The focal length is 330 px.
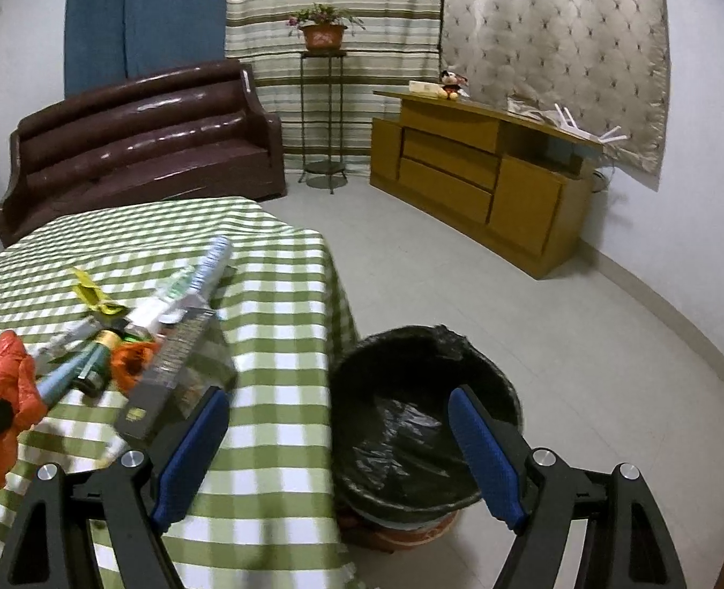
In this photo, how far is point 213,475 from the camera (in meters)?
0.145

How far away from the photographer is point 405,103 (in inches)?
63.46

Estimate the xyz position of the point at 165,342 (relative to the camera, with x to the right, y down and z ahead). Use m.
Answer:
(-0.101, 0.024, 0.149)

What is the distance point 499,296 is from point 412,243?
19.81 inches

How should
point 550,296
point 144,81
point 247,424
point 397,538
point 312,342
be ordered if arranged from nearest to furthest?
point 247,424
point 312,342
point 397,538
point 550,296
point 144,81

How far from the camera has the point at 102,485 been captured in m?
0.049

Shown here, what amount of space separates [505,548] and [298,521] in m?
0.713

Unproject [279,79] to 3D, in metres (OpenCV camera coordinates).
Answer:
(-0.563, -1.550, 1.973)

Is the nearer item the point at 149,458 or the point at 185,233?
the point at 149,458

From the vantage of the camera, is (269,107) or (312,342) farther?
(269,107)

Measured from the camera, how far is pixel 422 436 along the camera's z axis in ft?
1.246

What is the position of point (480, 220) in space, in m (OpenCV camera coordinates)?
(0.585, -0.366, 1.539)

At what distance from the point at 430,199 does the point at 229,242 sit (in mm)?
1671

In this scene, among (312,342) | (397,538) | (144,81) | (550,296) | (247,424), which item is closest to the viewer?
(247,424)

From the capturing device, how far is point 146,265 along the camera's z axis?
11.83 inches

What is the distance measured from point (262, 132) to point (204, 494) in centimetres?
204.3

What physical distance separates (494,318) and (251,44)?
2.390 m

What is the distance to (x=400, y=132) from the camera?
5.812ft

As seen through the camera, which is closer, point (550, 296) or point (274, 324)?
point (274, 324)

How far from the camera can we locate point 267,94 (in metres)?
2.031

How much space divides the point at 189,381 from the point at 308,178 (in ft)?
7.299

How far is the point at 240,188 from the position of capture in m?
1.804

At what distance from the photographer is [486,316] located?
1.174m
